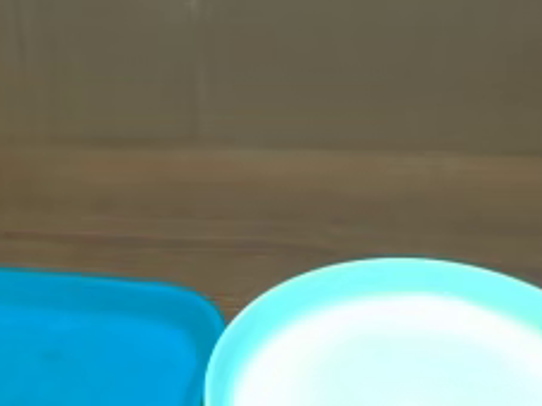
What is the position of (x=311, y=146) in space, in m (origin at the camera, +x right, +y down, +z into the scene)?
(0.032, -0.046, 0.633)

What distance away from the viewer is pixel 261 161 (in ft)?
1.995

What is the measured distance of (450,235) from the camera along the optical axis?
0.504 metres

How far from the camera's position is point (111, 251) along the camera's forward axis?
495mm

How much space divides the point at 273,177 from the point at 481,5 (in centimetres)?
19.6

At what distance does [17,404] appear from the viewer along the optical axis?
365mm

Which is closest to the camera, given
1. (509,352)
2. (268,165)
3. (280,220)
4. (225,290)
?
(509,352)

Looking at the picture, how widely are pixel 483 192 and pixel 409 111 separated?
9.4 centimetres

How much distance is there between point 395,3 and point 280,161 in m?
0.146

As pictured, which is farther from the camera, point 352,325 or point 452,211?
point 452,211

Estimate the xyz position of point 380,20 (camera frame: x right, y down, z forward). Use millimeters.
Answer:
(82, -137, 582)

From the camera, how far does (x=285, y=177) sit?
0.581 m

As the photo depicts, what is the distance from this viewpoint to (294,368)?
369mm

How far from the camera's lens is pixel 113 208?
54.5cm

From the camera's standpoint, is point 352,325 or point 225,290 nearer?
point 352,325

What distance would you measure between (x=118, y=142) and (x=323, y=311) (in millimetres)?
318

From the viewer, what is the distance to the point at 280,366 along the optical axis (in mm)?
367

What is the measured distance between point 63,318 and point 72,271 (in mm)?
54

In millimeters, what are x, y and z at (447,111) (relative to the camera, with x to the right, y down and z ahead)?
(135, -71, 603)

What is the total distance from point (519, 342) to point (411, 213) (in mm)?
159

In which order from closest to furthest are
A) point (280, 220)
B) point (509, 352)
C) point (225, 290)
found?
point (509, 352) < point (225, 290) < point (280, 220)

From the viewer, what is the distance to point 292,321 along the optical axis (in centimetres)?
38.6

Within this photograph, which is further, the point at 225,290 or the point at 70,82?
the point at 70,82
